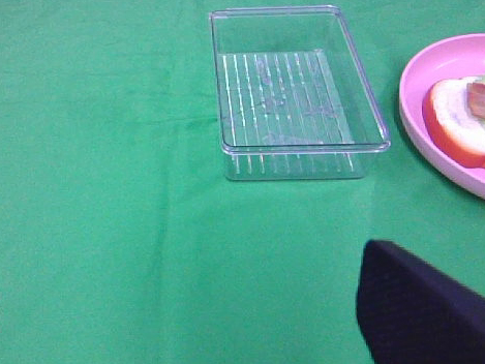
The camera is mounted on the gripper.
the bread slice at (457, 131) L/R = right
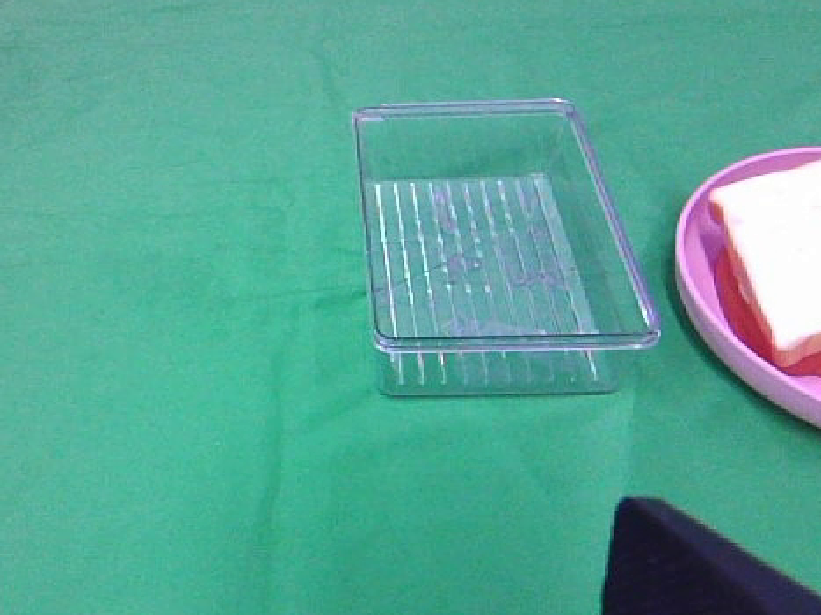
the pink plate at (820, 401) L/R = right
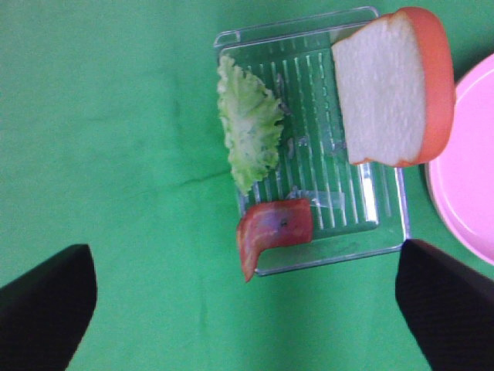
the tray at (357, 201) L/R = right
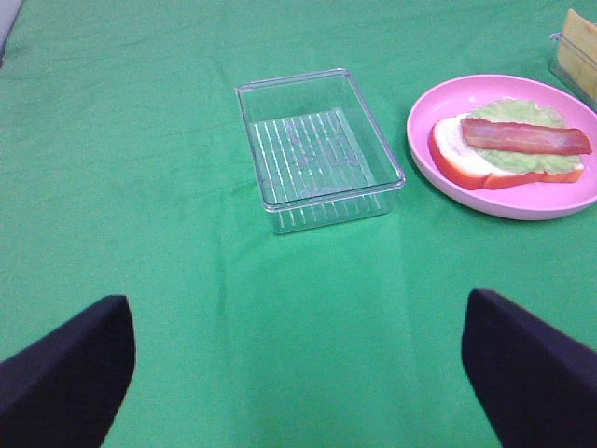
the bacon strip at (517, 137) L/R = right
